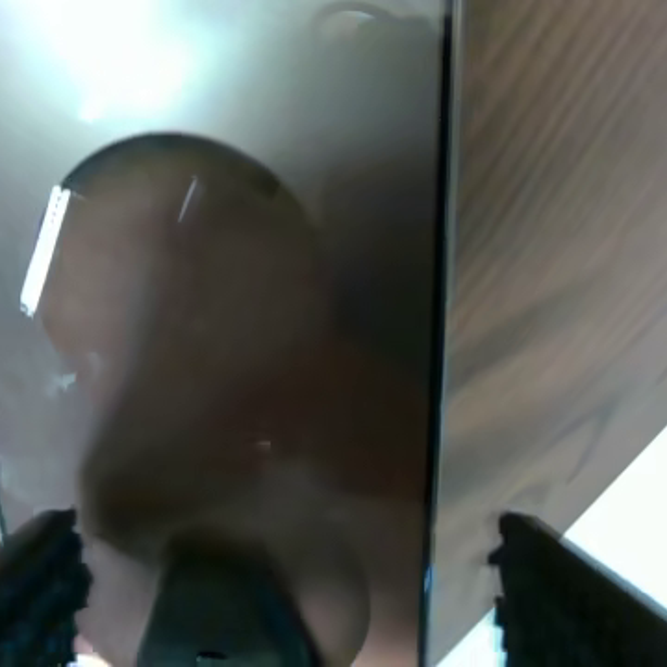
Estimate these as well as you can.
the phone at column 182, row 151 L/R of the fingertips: left
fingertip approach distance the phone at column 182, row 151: 13.7 centimeters
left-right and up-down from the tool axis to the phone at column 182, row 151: left: 4.0 centimeters, up: 3.9 centimeters
